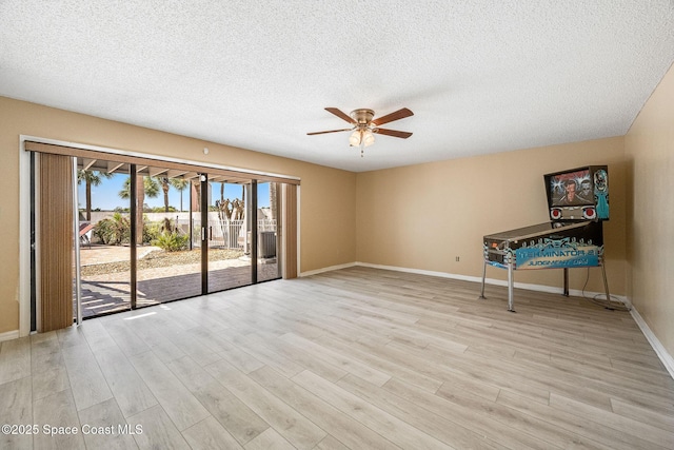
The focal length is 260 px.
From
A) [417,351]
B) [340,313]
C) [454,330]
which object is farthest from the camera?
[340,313]

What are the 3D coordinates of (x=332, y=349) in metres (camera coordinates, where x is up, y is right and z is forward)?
(-1.24, -0.05, 2.64)

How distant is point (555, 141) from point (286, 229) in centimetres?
512

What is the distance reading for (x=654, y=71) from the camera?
90.5 inches

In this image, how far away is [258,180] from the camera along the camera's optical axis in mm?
5254

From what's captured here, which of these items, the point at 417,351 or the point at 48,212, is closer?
the point at 417,351

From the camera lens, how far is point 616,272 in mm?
4152

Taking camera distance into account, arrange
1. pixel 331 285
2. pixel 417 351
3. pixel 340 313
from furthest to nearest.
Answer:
pixel 331 285, pixel 340 313, pixel 417 351

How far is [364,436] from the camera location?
1563 mm

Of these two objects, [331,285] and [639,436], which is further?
[331,285]

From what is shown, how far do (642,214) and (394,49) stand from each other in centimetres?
361

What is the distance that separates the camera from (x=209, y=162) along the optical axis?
176 inches

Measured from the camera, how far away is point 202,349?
2.64 m

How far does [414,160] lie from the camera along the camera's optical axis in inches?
231

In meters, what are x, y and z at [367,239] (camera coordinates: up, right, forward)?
(-0.40, 0.82, 7.23)

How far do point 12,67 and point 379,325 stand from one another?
434cm

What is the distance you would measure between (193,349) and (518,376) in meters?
2.96

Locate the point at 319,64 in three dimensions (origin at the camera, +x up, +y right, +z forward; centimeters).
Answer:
(136, -15, 224)

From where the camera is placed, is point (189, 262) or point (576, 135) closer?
point (576, 135)

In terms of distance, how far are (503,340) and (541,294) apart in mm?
2429

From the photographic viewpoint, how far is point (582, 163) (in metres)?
4.40

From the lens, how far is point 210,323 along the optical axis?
130 inches

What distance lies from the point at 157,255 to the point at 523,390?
5.73 m
